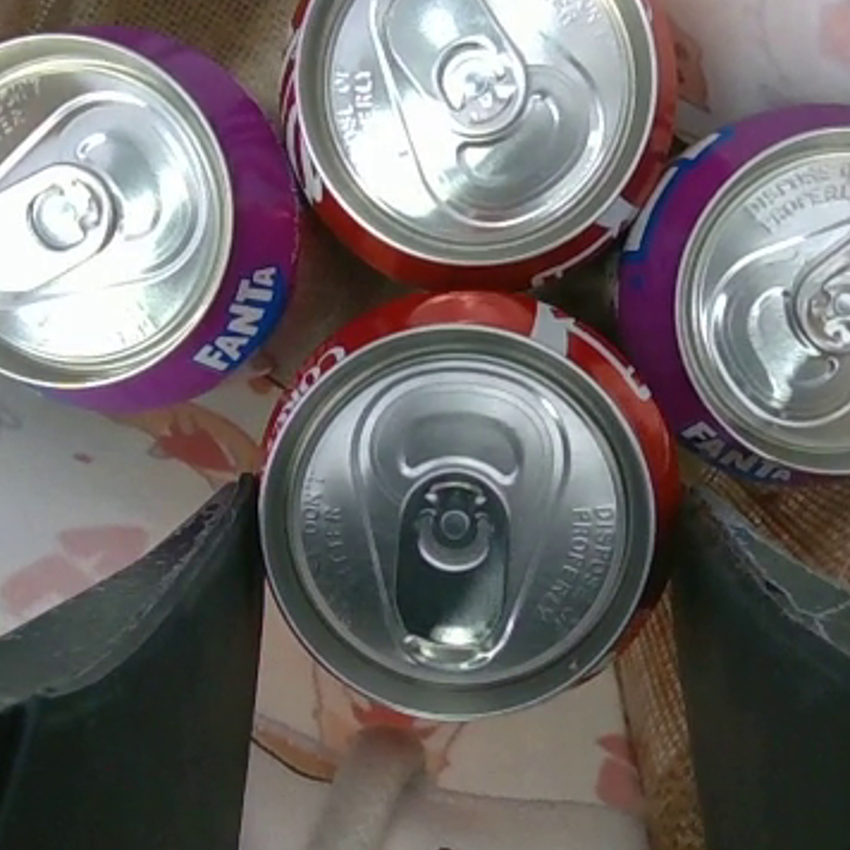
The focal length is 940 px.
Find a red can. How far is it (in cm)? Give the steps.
Pixel: (478, 87)
Endpoints: (282, 88), (674, 88)
Size in the image = 674 − 282 = 392 px
Physical size ≈ 5.8 cm
Distance from the camera = focal length × physical size / size in the image = 940 × 5.8 / 392 = 13.9 cm
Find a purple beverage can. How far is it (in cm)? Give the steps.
Pixel: (96, 211)
Endpoints: (67, 34), (130, 411)
Size in the image = √((130 − 67)² + (411 − 34)²) = 382 px
Physical size ≈ 5.6 cm
Distance from the camera = focal length × physical size / size in the image = 940 × 5.6 / 382 = 13.8 cm
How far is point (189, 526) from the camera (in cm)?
12.5
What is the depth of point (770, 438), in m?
0.15
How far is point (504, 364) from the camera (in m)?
0.12
